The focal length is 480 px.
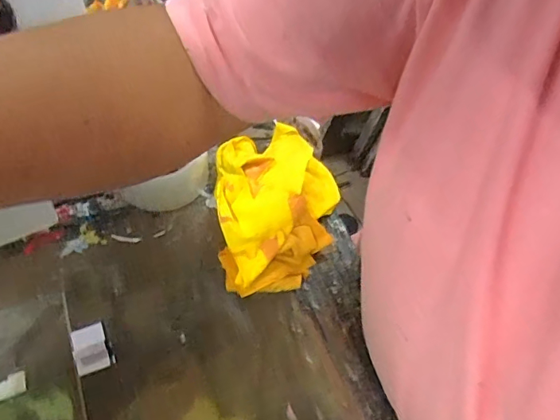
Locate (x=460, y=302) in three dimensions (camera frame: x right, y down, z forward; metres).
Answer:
(0.101, 0.052, 0.271)

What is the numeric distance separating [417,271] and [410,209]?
1.59 inches

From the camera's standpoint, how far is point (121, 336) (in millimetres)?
482

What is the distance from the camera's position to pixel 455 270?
26.8 centimetres

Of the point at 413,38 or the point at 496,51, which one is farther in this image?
the point at 413,38

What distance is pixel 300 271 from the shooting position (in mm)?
461

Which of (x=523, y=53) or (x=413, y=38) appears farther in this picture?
(x=413, y=38)

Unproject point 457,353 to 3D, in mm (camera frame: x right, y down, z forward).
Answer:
(105, 85, 285)

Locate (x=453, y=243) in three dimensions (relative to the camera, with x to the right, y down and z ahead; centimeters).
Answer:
(9.5, 1.9, 26.5)

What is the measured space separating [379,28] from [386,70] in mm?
25

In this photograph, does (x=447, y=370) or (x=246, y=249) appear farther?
(x=246, y=249)

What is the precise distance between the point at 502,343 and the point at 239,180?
30.2 centimetres

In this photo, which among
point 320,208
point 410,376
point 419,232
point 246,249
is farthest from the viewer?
point 320,208

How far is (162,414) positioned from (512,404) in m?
0.385

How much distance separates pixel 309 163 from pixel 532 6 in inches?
12.60

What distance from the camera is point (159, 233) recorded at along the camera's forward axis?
19.05 inches

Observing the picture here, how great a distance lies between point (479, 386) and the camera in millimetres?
277

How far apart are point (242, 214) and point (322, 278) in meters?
0.102

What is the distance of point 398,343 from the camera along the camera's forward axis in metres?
0.350

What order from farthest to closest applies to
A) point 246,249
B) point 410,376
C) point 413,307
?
1. point 246,249
2. point 410,376
3. point 413,307

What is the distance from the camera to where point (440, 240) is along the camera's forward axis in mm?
272

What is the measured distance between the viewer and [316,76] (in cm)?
26.8

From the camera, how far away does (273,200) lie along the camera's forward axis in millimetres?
474
